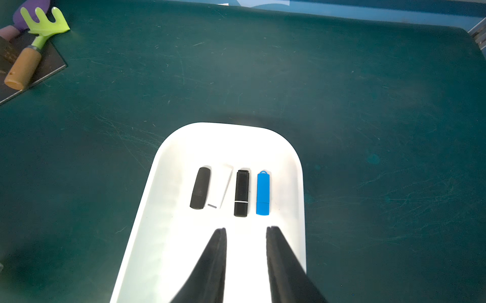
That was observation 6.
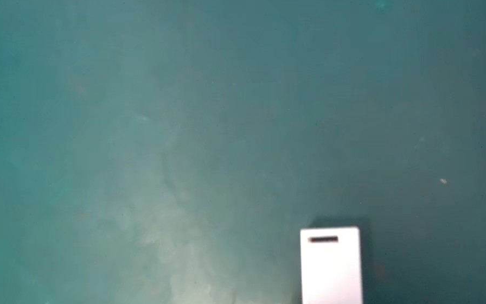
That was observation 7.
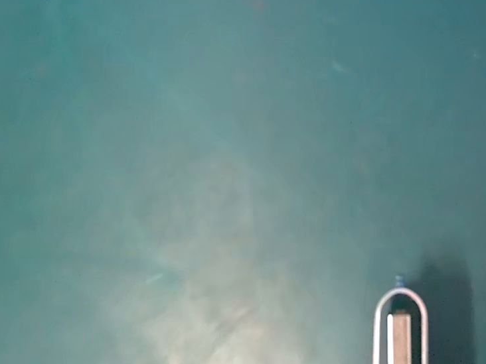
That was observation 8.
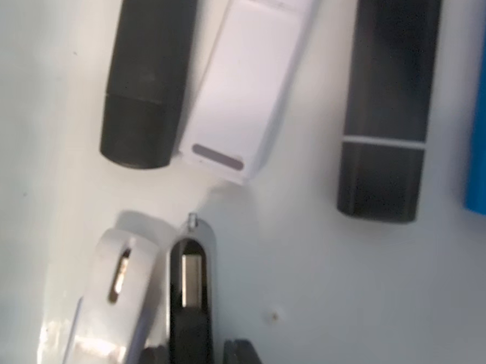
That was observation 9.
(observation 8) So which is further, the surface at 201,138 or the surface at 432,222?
the surface at 201,138
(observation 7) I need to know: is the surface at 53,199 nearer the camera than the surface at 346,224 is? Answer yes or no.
no
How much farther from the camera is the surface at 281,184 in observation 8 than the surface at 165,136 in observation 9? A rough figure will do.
1 inch
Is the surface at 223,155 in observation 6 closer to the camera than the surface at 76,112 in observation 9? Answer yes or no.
no
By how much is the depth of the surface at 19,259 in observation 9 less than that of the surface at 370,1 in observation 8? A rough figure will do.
1 inch
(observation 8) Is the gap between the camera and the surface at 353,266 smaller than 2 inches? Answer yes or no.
no
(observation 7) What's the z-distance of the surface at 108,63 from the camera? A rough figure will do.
6 inches
